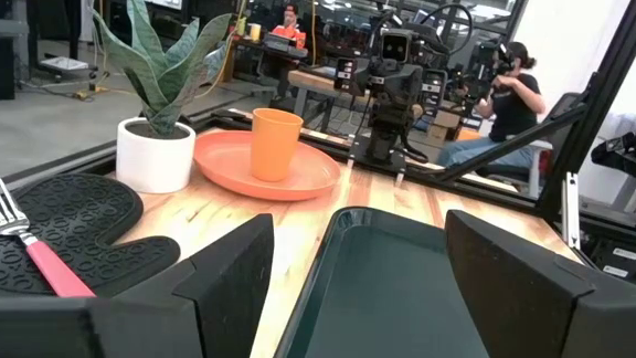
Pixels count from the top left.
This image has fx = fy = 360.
Without any mirroring error, which side of the gripper does the black oven mitt at (83, 209) show up on in the camera image, right or left?

left

Which side of centre would the fork at (7, 221) appear on in a copy of this photo wrongly mirrored left-to-right twice, right or left?

left

